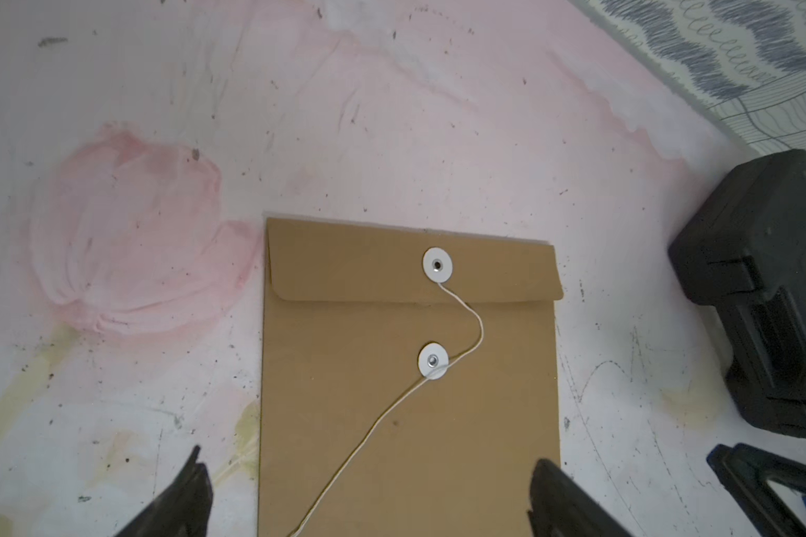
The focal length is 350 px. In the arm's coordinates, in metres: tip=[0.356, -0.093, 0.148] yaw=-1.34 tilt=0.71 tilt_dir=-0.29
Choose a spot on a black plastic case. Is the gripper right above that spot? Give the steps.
Black plastic case: at (773, 294)
Spot straight below the gripper: (287, 400)
Error right in the image ~ 0.426 m
Error up in the image ~ 0.069 m
Image right, in the arm's axes = (cos(yaw), sin(yaw)) = (cos(-1.34), sin(-1.34)) = (0.229, -0.973)
Image up, in the arm's axes = (-sin(yaw), cos(yaw)) = (0.973, 0.229)
Move = error right * image right + error up * image up = 0.426 * (0.229, -0.973) + 0.069 * (0.973, 0.229) = (0.165, -0.399) m
New position = tip + move = (0.356, -0.093) + (0.165, -0.399) = (0.521, -0.492) m
Length of the move = sqrt(0.165**2 + (-0.399)**2) = 0.432 m
Lined up (within 0.02 m)? 0.432 >= 0.02, so no
